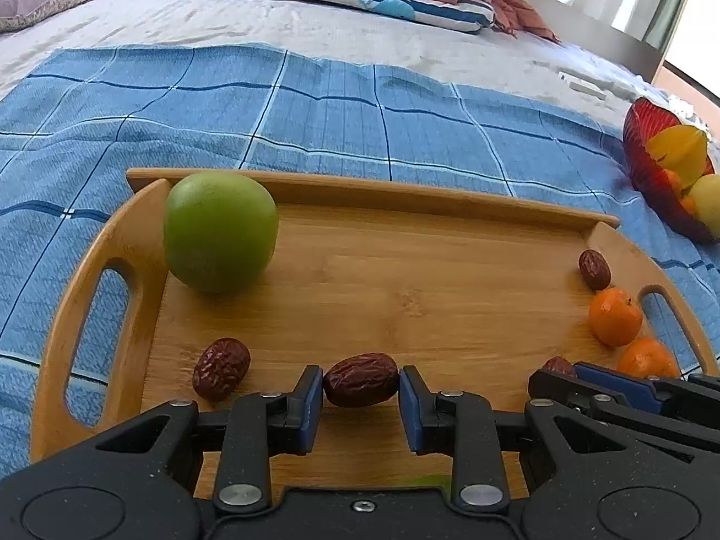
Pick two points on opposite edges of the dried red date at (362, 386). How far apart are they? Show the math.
Physical size ~ 2.0 cm
Opposite edges: (356, 355), (367, 406)
Size in the image = sqrt((367 - 356)**2 + (406 - 355)**2) = 52 px
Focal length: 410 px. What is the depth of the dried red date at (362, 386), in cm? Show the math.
Depth = focal length * physical size / size in the image = 410 * 2.0 / 52 = 15.8 cm
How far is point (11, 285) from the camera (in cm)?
17.0
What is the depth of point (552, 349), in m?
0.22
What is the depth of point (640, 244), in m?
0.32
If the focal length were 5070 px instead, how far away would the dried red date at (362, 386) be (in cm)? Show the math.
Depth = focal length * physical size / size in the image = 5070 * 2.0 / 52 = 195.0 cm
